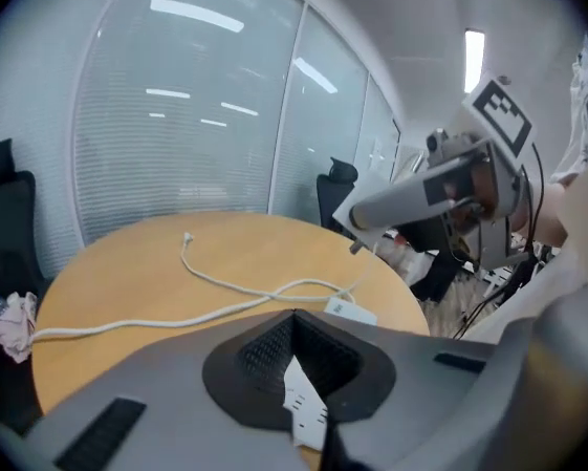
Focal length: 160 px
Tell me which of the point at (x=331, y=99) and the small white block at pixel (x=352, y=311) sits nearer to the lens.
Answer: small white block at pixel (x=352, y=311)
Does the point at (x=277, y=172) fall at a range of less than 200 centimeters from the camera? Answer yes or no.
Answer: Yes
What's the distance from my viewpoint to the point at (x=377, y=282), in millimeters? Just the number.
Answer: 391
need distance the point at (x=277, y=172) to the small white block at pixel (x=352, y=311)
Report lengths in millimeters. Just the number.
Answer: 962
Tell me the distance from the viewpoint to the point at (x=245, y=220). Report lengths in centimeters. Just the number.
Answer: 71.1
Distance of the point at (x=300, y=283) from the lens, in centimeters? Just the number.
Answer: 34.7
